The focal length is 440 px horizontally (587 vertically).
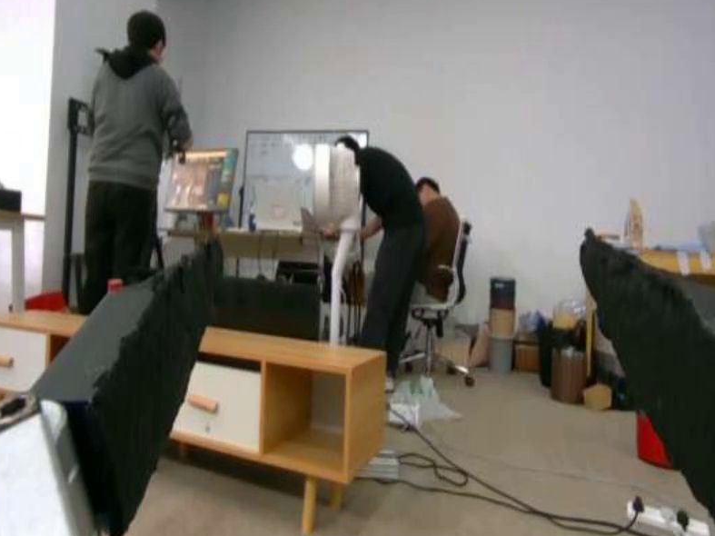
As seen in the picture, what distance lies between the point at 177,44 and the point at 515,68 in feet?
12.999

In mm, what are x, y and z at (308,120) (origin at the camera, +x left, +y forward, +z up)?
(519, 4690, 1191)

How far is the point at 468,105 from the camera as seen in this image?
4.104 m

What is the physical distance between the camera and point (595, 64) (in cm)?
372.6

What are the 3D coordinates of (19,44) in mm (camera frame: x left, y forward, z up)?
(2642, 3465, 1311)

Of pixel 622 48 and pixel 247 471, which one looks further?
pixel 622 48

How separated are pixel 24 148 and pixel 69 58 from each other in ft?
2.072

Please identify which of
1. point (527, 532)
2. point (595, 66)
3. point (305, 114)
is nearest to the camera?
point (527, 532)

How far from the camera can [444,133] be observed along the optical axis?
164.05 inches

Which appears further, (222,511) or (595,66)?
(595,66)

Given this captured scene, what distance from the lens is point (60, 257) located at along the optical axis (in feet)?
11.114

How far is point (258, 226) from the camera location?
9.061 ft

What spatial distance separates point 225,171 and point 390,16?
2378mm

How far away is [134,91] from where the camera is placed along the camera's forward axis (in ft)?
7.707

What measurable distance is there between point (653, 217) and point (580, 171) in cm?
62.4

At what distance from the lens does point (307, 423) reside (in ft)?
5.090

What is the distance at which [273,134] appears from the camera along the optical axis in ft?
15.503

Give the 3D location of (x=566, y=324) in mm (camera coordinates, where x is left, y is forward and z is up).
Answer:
(-1450, 3016, -291)

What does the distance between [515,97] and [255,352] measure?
134.68 inches

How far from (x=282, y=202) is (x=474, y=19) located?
258.9 centimetres

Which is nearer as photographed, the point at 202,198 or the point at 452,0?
the point at 202,198

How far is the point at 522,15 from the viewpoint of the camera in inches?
156.27

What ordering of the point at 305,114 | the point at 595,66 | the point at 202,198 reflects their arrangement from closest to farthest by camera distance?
the point at 202,198, the point at 595,66, the point at 305,114
